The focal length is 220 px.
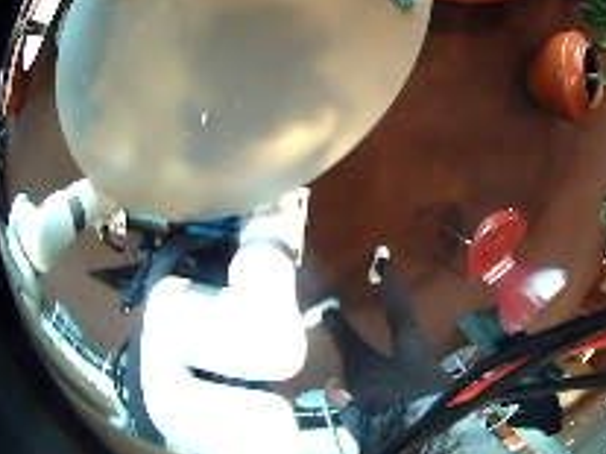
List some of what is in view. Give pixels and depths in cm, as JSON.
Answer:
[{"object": "round pot", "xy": [563, 71], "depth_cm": 39.9}, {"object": "round table", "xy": [235, 86], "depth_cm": 30.9}]

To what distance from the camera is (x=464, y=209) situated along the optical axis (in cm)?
125.8

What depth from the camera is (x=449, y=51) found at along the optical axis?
2.542ft

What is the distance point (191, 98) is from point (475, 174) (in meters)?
1.562

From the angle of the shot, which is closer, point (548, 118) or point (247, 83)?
point (247, 83)

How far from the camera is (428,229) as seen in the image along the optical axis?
132.7 centimetres

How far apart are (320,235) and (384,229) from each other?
1.299ft

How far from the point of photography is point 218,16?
257mm

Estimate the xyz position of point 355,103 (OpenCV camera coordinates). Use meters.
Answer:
(0.076, -0.198, 0.313)

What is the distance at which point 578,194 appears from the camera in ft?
3.933

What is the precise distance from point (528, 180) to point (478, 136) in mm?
764

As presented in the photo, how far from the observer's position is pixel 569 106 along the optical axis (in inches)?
19.42

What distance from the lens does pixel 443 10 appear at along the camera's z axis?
0.653 metres

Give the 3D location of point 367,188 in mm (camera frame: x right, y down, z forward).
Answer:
(354, -206, 1194)

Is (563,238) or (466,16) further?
(563,238)

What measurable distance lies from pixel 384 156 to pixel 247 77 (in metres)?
0.980

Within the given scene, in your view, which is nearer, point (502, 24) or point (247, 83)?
point (247, 83)

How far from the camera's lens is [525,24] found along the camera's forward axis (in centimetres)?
53.3
